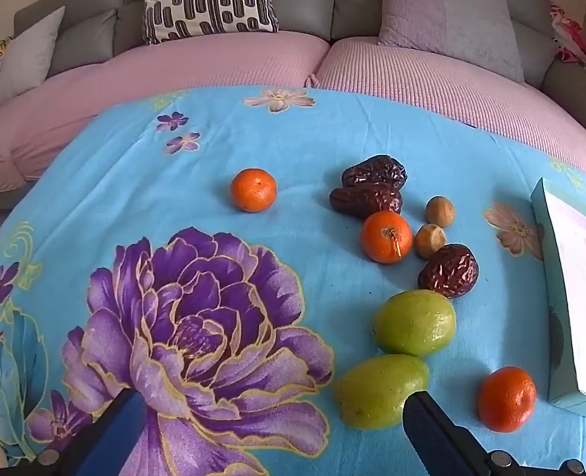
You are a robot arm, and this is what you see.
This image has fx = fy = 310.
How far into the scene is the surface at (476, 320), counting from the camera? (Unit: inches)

7.1

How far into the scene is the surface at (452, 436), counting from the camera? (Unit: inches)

2.7

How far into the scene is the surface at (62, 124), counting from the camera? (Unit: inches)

20.8

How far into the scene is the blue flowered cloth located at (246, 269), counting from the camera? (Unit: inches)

8.1

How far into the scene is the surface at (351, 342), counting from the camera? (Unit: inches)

6.8

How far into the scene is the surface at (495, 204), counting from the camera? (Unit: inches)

10.4

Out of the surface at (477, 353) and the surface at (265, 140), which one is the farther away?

surface at (265, 140)

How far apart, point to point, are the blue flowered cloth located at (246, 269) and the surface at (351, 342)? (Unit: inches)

3.3

